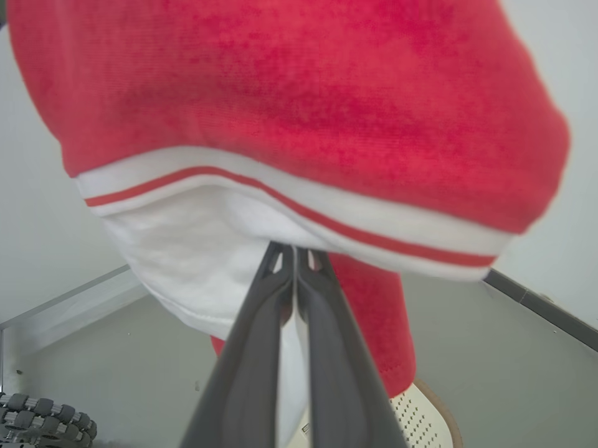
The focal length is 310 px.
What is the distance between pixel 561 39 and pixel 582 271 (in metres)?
0.414

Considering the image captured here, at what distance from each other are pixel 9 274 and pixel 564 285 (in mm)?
1105

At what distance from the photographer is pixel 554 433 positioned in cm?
53.3

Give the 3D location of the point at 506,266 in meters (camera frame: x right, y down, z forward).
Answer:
(0.463, 0.094, 0.710)

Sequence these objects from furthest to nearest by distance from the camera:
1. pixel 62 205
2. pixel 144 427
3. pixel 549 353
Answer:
pixel 549 353 → pixel 62 205 → pixel 144 427

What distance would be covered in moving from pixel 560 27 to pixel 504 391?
641 millimetres

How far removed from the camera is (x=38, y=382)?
55.8 centimetres

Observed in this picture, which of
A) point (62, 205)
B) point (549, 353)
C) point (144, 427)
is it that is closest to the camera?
point (144, 427)

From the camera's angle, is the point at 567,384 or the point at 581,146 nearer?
the point at 581,146

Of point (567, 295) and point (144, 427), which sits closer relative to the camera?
point (144, 427)

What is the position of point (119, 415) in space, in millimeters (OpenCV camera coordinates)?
(-313, 336, 508)

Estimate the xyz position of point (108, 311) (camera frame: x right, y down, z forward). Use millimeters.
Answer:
(-445, 205, 685)

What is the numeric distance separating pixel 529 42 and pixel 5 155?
896 millimetres

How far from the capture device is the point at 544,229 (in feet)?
2.030

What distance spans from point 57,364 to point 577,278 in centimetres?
105.0

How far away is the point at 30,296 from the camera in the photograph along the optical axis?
0.609 meters

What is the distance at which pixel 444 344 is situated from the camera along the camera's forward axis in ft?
2.236

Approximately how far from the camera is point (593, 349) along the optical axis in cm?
63.3

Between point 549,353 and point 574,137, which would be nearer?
point 574,137

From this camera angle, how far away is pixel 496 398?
1.946ft

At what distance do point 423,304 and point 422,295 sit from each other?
2.5cm

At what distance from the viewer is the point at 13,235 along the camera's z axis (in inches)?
20.94

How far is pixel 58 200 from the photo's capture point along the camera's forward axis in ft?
1.825
